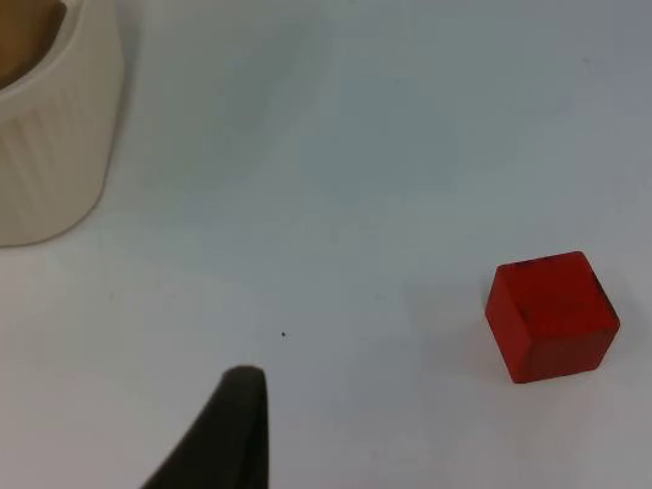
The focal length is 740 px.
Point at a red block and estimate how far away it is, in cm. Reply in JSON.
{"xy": [552, 316], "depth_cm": 37.2}
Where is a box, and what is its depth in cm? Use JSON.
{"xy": [12, 163], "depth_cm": 42.1}
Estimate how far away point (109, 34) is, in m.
0.532
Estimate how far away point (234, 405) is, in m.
0.098
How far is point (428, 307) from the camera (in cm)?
43.9
